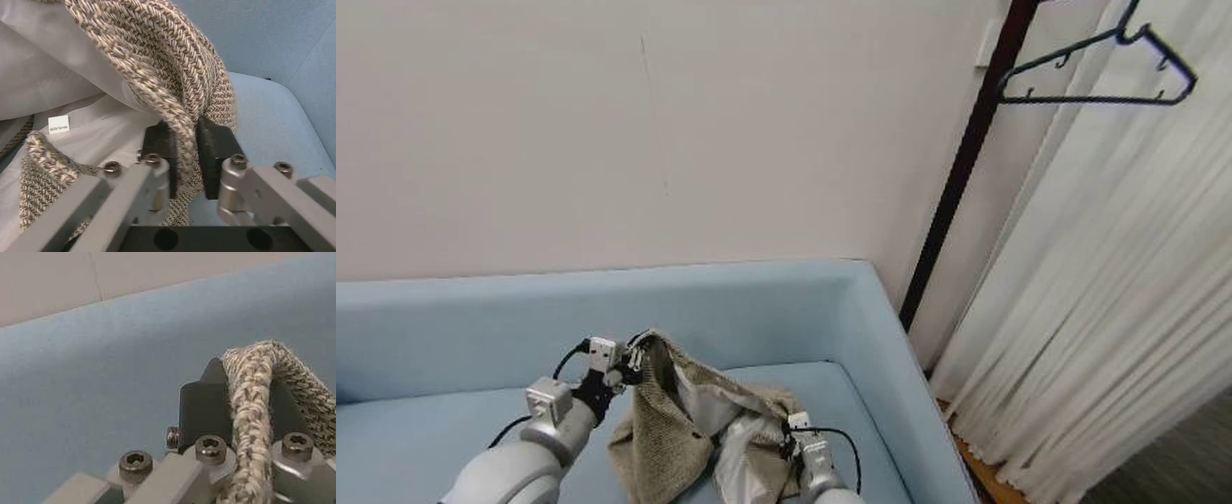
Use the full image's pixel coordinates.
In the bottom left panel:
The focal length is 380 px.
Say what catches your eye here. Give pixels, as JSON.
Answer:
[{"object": "knit cord", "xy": [251, 433]}]

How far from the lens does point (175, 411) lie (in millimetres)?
468

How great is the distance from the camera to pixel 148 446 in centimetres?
47.7

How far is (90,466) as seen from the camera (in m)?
0.46

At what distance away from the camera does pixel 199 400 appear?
6.22 inches
